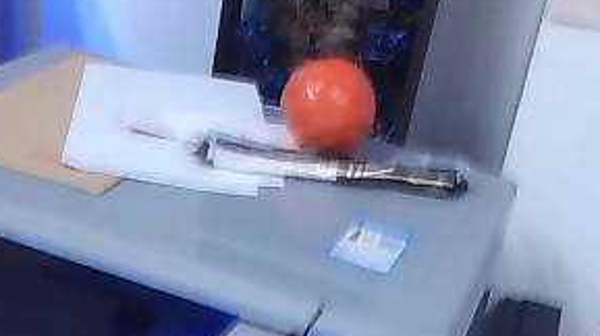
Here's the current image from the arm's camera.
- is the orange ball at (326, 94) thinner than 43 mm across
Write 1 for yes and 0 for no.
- 0
